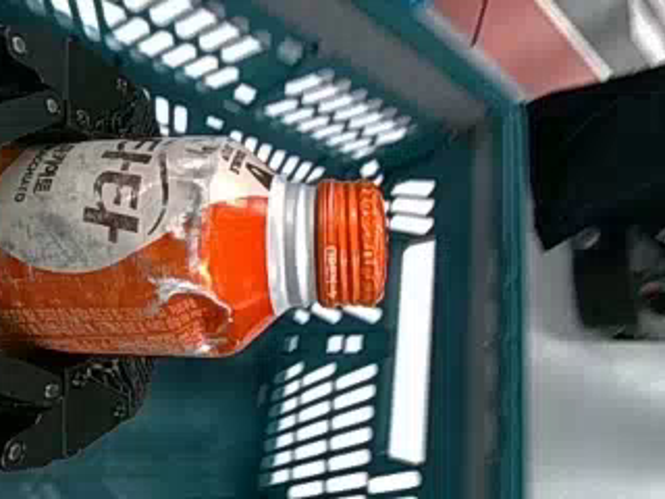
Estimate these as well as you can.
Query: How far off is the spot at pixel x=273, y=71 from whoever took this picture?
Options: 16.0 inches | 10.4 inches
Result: 10.4 inches
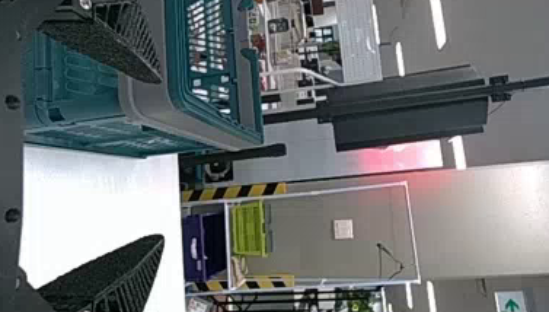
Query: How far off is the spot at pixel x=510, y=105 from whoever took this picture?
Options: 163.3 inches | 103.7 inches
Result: 103.7 inches
